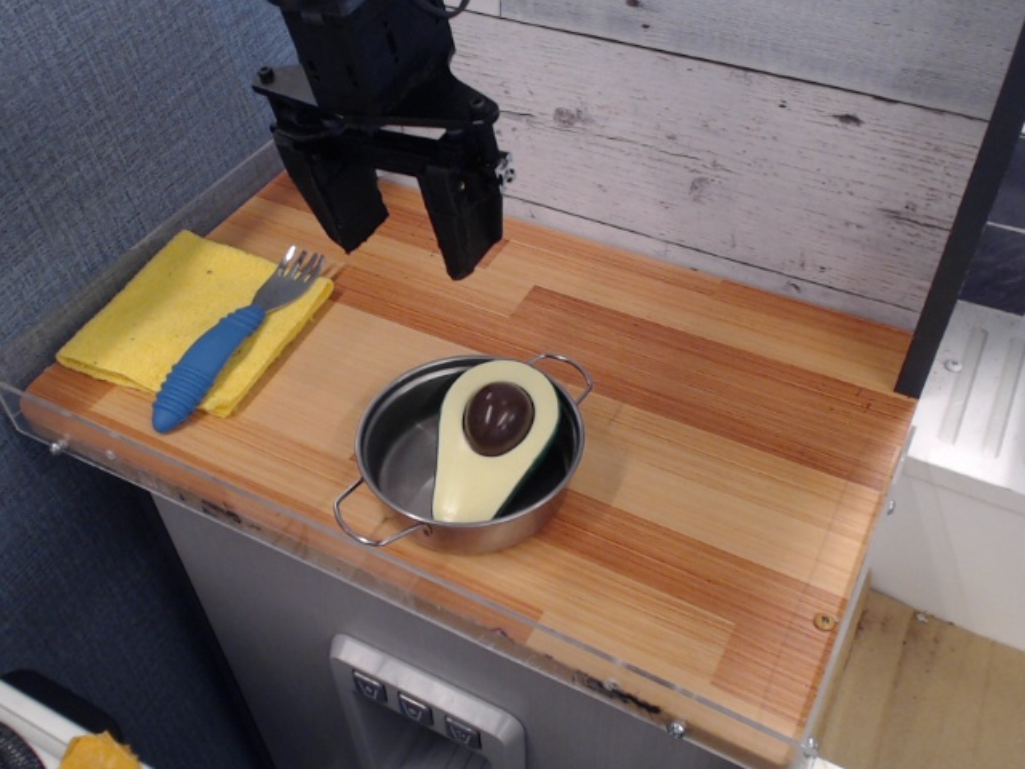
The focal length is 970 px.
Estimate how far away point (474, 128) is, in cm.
30.1
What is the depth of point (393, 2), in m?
0.304
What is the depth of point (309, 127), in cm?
34.9
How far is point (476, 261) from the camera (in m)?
0.353
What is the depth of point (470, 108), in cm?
30.5
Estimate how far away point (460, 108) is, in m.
0.307
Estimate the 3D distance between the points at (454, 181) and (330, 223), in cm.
7.5
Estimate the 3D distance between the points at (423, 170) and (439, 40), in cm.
4.7
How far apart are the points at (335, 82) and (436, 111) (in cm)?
3.5
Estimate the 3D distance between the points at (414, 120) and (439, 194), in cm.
2.5
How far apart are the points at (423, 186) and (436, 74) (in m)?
0.038
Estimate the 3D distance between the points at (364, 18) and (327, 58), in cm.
1.9
